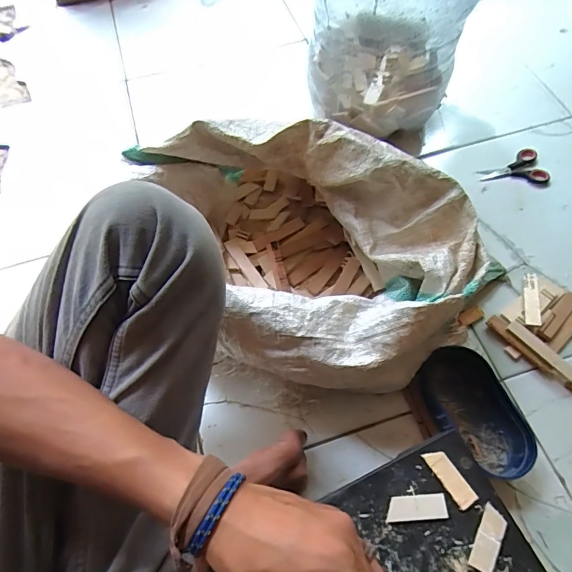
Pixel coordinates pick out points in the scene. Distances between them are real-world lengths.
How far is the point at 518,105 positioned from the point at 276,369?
0.678m

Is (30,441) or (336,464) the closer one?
(30,441)

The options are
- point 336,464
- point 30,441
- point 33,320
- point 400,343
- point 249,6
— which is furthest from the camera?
point 249,6

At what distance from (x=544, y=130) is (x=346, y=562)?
78.6cm

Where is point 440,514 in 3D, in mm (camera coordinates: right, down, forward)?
(133, 196, 346)

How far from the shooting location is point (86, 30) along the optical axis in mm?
1001

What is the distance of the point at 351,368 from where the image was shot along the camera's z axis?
0.432 m

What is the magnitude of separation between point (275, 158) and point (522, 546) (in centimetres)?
49.3

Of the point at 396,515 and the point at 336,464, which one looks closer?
the point at 396,515

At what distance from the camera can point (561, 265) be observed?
60.8 cm

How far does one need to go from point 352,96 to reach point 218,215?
0.293 metres

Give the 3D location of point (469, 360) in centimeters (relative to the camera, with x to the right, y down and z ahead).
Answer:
(24.4, 9.9, 53.7)

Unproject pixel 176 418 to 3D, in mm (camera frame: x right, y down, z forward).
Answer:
(-92, 111, 337)

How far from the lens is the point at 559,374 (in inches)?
20.55

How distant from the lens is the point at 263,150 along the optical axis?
20.68 inches

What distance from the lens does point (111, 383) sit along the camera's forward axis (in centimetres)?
32.0

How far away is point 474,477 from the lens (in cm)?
36.1

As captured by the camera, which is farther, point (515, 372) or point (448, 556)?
point (515, 372)

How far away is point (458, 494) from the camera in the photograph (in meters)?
0.352

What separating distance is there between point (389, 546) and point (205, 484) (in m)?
0.184

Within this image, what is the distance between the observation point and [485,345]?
21.92 inches

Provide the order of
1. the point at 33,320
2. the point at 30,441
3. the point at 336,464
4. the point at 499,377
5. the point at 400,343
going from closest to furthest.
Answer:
the point at 30,441 < the point at 33,320 < the point at 400,343 < the point at 336,464 < the point at 499,377

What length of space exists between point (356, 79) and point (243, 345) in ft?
1.568
